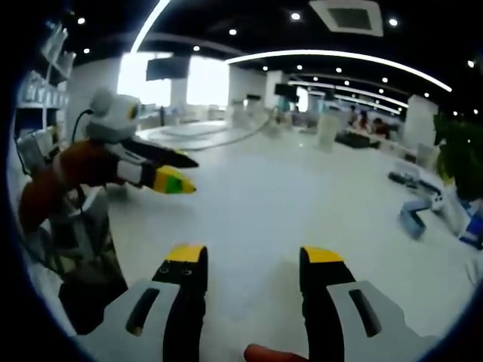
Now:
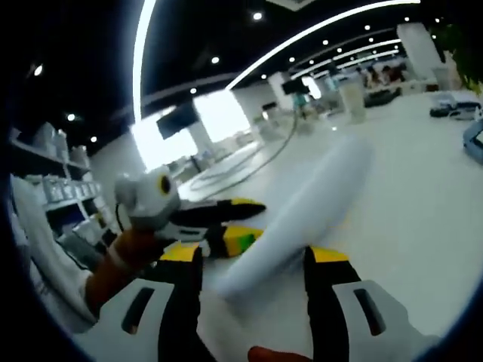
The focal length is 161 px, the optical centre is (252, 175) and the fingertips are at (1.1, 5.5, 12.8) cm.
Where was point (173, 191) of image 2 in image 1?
[135, 121]
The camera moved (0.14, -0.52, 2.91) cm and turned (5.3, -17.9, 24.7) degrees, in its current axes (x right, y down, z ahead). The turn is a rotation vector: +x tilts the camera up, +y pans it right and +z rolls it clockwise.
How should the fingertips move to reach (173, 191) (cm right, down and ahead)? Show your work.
In image 1: (135, 121)
Lens distortion: too large to triangulate
Depth by eye ~ 19.4 cm
Right of the camera ~ -10.4 cm
Down from the camera ~ 2.1 cm
From the fingertips = (right, down, depth) - fingertips = (-10.4, 2.1, 19.4) - (1.1, 5.5, 12.8) = (-11.5, -3.4, 6.6) cm
Between the fingers? no
